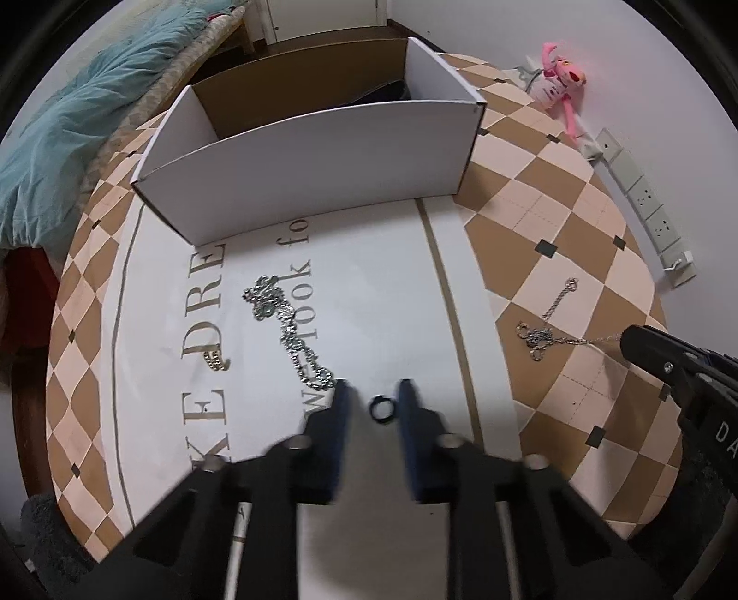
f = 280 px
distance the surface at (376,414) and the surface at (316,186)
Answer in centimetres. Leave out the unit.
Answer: 11.9
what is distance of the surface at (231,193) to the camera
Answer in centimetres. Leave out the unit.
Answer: 12.5
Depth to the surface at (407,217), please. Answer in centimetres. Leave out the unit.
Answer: 15.9
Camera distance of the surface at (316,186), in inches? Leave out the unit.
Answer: 5.5
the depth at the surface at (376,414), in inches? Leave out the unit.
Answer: 4.9
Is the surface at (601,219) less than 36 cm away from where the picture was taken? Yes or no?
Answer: yes
